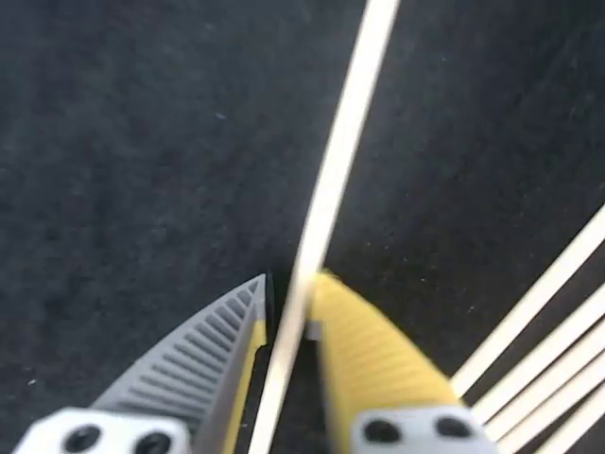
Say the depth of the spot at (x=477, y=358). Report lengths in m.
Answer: 0.138
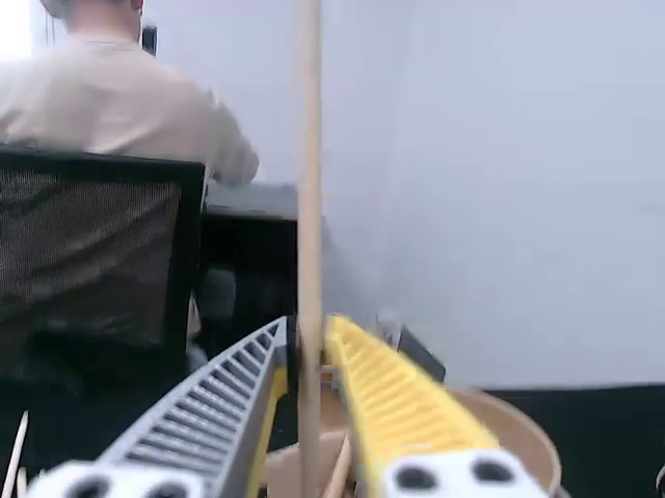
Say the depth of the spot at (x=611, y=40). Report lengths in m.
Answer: 0.760
